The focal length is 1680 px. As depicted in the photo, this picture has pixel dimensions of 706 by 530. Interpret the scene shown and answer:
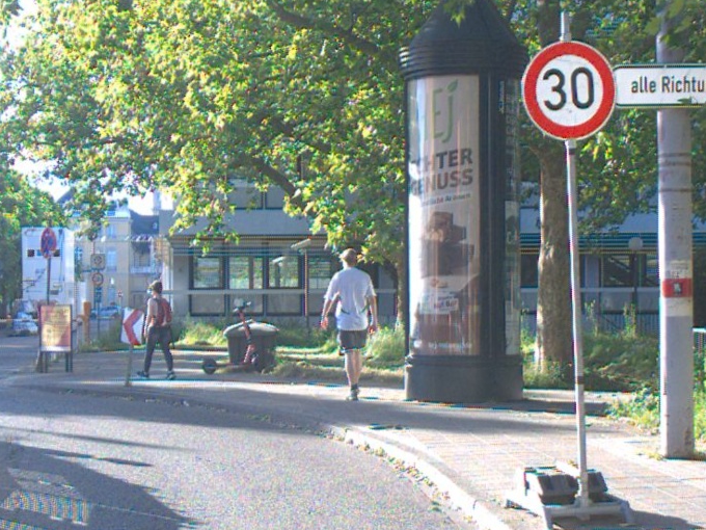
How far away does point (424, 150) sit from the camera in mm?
21678

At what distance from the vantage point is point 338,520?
451 inches

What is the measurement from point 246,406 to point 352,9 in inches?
335

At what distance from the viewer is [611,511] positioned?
1078cm

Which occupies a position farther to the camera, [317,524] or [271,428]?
[271,428]

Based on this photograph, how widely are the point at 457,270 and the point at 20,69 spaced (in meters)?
23.6

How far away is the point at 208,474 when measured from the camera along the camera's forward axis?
14294 mm

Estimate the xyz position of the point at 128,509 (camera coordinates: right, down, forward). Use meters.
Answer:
(-1.61, 1.67, 11.89)

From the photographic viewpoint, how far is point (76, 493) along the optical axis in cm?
1284

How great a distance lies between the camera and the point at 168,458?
15616 mm

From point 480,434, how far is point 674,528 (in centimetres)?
645

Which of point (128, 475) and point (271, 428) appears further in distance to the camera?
point (271, 428)

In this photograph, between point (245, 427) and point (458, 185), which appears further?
point (458, 185)

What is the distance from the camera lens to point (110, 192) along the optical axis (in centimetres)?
4869

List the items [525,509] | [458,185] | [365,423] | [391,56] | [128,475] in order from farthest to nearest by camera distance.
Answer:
[391,56] > [458,185] > [365,423] > [128,475] > [525,509]

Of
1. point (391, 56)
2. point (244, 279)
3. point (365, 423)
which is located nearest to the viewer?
point (365, 423)

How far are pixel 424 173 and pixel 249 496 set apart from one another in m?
9.46

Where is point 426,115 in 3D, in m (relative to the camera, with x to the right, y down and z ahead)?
(0.93, -1.83, 21.69)

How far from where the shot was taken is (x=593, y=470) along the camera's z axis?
1319 centimetres

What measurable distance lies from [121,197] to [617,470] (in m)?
35.1

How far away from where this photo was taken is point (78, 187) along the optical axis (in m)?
49.1

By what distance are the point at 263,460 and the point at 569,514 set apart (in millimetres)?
5224

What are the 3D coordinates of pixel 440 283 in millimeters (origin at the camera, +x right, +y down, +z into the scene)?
(1117, 223, 21477)
